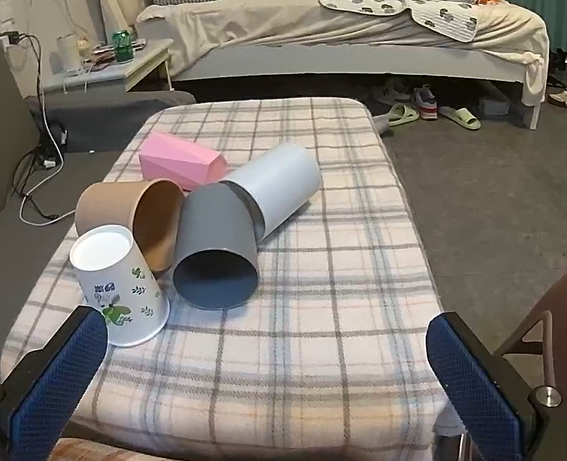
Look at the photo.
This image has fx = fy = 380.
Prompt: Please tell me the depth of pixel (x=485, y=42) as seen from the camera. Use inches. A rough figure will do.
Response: 55 inches from the camera.

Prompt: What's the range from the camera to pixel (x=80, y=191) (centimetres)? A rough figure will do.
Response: Pixel (x=80, y=191) sits about 85 centimetres away.

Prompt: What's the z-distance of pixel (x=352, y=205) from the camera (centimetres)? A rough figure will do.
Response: Estimated at 43 centimetres.

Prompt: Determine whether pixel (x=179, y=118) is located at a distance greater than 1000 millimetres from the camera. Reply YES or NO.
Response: NO.

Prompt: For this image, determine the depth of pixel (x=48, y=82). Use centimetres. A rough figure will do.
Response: Looks like 115 centimetres.

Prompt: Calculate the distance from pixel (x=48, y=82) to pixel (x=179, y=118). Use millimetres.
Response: Close to 897 millimetres.

